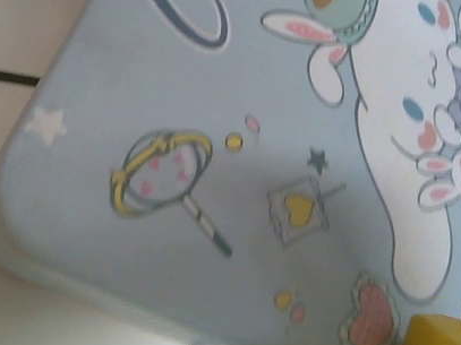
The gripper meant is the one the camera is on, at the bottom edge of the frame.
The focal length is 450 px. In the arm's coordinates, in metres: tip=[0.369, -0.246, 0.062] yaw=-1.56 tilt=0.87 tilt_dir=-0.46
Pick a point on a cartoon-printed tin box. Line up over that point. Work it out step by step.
Cartoon-printed tin box: at (257, 160)
Where the gripper would land: (180, 337)
Error right in the image: about 0.005 m
Error up in the image: about 0.034 m
Image right, in the arm's axes = (cos(yaw), sin(yaw)) = (cos(-1.56), sin(-1.56)) = (0.011, -1.000)
Image up, in the arm's axes = (-sin(yaw), cos(yaw)) = (1.000, 0.011)
Move = error right * image right + error up * image up = 0.005 * (0.011, -1.000) + 0.034 * (1.000, 0.011) = (0.034, -0.005) m
Goal = tip + move = (0.369, -0.246) + (0.034, -0.005) = (0.403, -0.251) m
Distance to move = sqrt(0.034^2 + (-0.005)^2) = 0.034 m
Lined up to begin with (within 0.02 m)? 0.034 >= 0.02, so no
